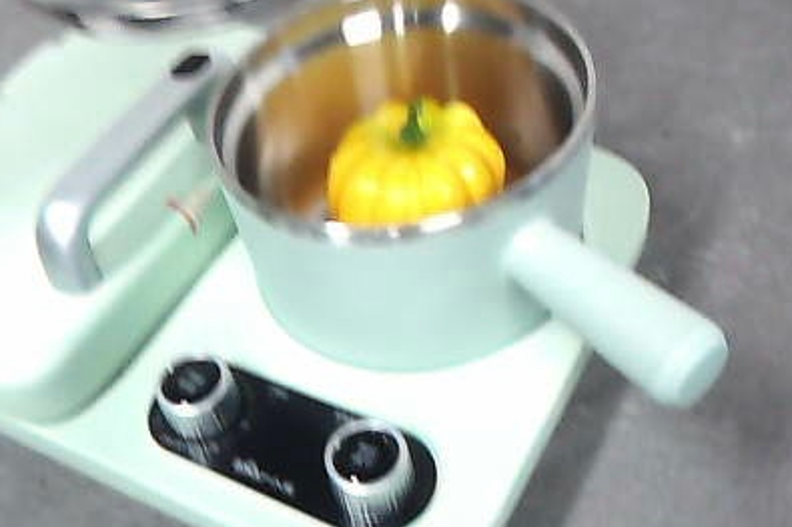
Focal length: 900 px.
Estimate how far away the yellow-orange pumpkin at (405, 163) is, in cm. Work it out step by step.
Actual span: about 7.8 cm
Opposite edges: (327, 172), (502, 153)
Span in pixels = sqrt((502 - 327)^2 + (172 - 153)^2) = 176 px
Distance from the camera = focal length * actual span / span in pixels = 900 * 7.8 / 176 = 39.9 cm
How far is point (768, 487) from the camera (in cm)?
39.3
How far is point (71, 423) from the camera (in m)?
0.41
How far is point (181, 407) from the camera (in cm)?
37.8
